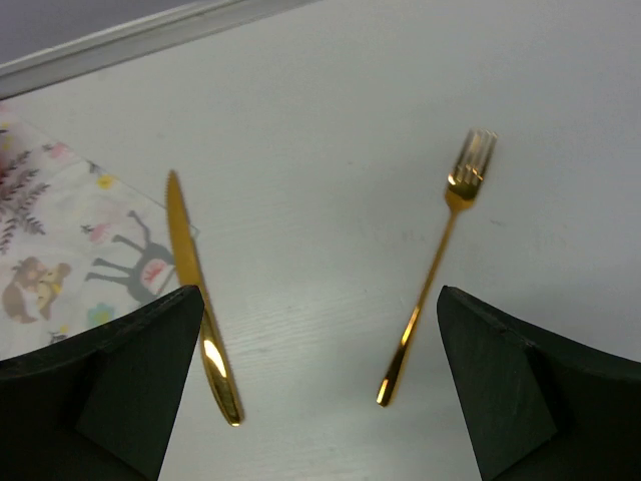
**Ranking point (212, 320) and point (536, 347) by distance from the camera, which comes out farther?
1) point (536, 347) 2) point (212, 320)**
2)

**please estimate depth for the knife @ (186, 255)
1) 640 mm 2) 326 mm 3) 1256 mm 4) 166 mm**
2)

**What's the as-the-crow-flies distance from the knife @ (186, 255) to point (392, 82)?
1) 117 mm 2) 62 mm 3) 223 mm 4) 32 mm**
3)

